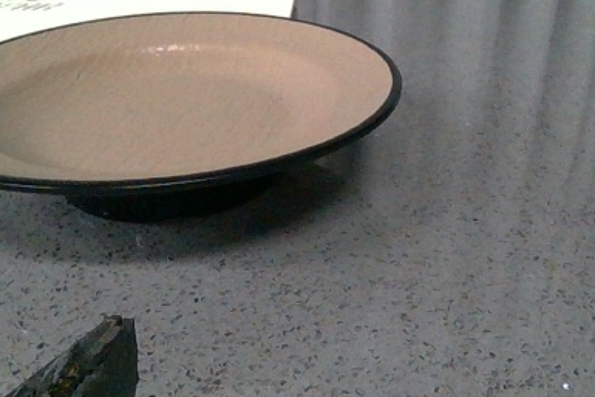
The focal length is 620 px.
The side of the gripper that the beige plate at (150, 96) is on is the left.
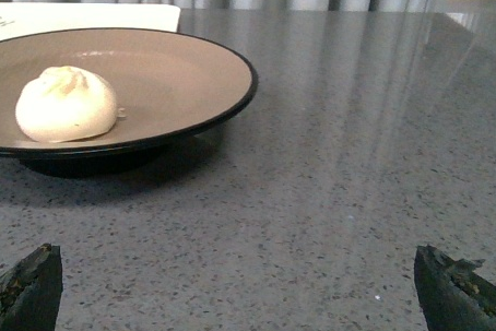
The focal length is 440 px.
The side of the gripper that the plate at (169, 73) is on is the left.
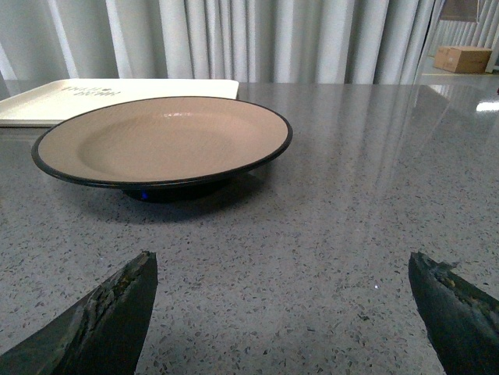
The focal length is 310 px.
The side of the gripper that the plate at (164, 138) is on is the left.
